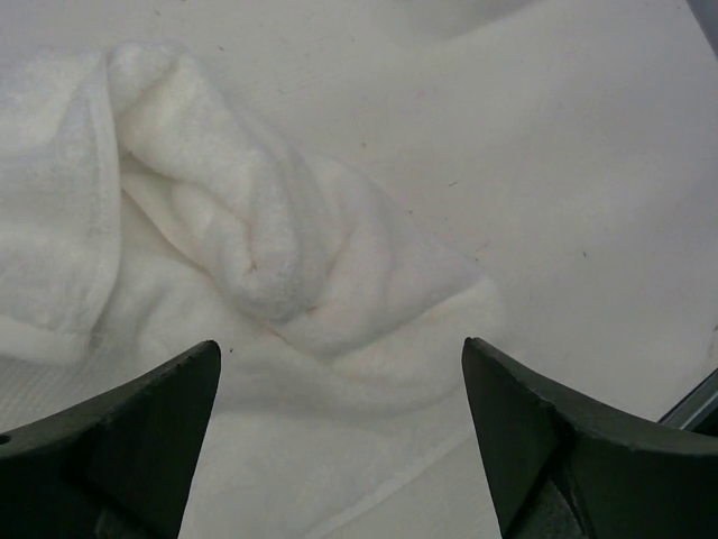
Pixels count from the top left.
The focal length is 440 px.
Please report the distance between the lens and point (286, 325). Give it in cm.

Maybe 25.0 centimetres.

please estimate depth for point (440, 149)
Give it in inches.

Looks like 14.6 inches.

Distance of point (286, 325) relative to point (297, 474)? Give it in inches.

4.6 inches

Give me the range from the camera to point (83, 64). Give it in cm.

It's 22.6 centimetres away.

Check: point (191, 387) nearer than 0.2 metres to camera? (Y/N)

Y.

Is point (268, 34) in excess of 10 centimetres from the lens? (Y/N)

Y.

